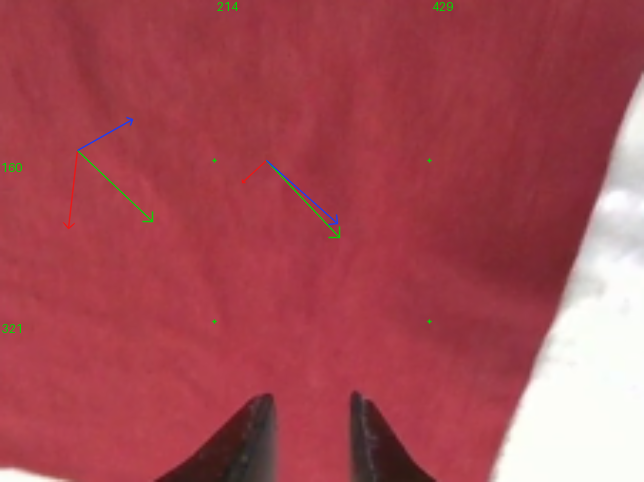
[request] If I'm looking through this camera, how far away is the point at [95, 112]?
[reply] About 18.0 cm
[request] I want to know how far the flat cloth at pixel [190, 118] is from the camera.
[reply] About 17.4 cm
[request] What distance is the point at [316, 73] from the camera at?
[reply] About 15.9 cm
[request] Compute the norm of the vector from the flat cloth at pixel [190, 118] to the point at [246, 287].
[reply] About 5.3 cm
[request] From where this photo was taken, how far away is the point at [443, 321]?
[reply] About 19.7 cm
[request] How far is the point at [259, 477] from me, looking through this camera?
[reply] About 13.3 cm
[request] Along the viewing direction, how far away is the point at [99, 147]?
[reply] About 18.7 cm
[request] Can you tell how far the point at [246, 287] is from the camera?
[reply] About 20.7 cm
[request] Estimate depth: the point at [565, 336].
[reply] About 18.9 cm
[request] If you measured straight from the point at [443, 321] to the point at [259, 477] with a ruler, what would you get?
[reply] About 8.0 cm
